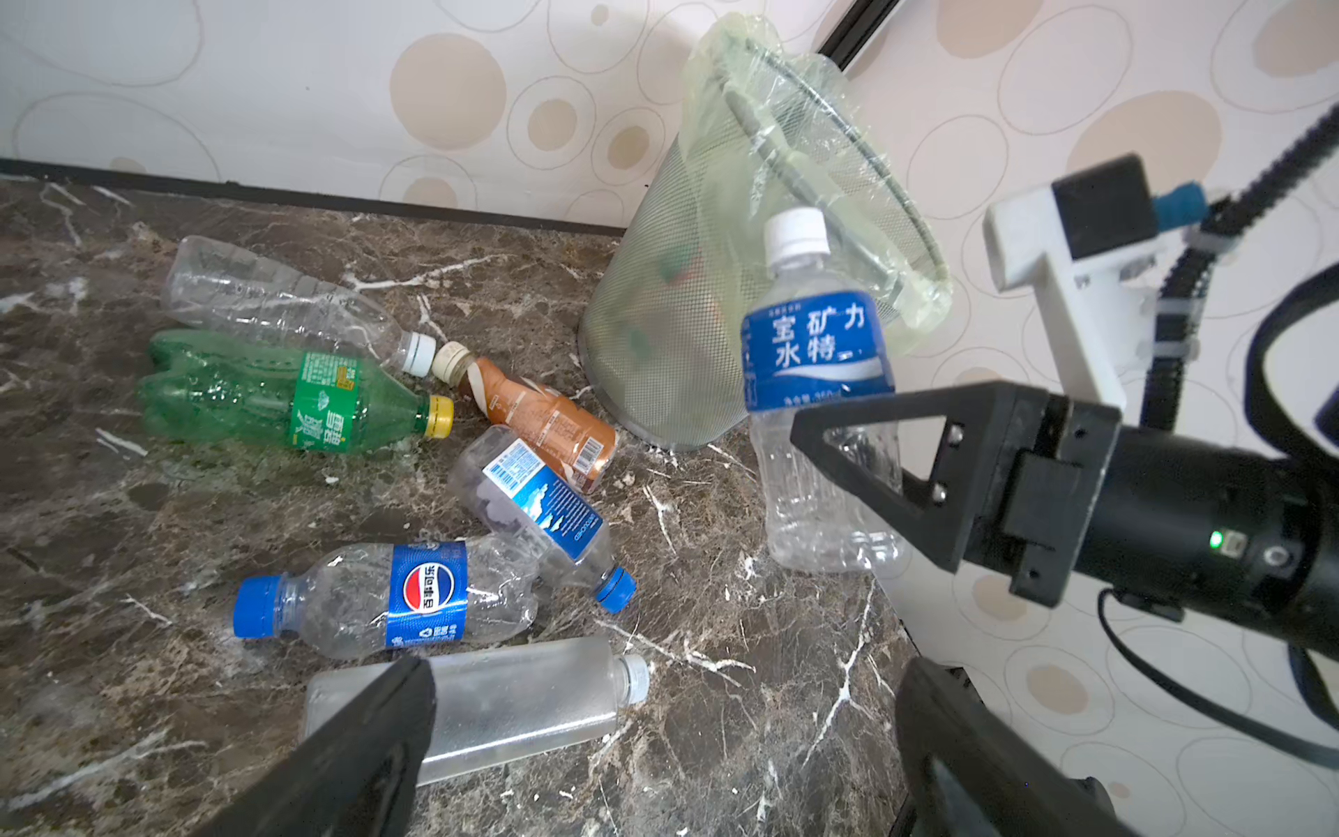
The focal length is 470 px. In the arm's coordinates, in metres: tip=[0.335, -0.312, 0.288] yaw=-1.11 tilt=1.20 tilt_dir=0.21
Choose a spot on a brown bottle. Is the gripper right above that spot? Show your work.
Brown bottle: at (574, 440)
Where the gripper would land: (401, 771)
Gap right in the image ≈ 0.056 m
Gap up in the image ≈ 0.205 m
Image right, in the arm's axes = (cos(yaw), sin(yaw)) = (cos(-1.11), sin(-1.11)) = (0.445, -0.896)
Image up, in the arm's axes = (-sin(yaw), cos(yaw)) = (0.896, 0.445)
Move = gap right × image right + gap up × image up = 0.056 × (0.445, -0.896) + 0.205 × (0.896, 0.445) = (0.209, 0.041) m
Goal = tip + move = (0.335, -0.312) + (0.209, 0.041) = (0.544, -0.271) m
Distance to move = √(0.209² + 0.041²) = 0.213 m
Lined up (within 0.02 m)? 0.213 ≥ 0.02, so no
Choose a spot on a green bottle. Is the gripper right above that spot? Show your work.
Green bottle: at (225, 388)
Where the gripper would land: (401, 771)
Gap right in the image ≈ -0.155 m
Gap up in the image ≈ 0.163 m
Image right, in the arm's axes = (cos(yaw), sin(yaw)) = (cos(-1.11), sin(-1.11)) = (0.445, -0.896)
Image up, in the arm's axes = (-sin(yaw), cos(yaw)) = (0.896, 0.445)
Move = gap right × image right + gap up × image up = -0.155 × (0.445, -0.896) + 0.163 × (0.896, 0.445) = (0.077, 0.211) m
Goal = tip + move = (0.335, -0.312) + (0.077, 0.211) = (0.412, -0.101) m
Distance to move = √(0.077² + 0.211²) = 0.225 m
Lined up (within 0.02 m)? 0.225 ≥ 0.02, so no
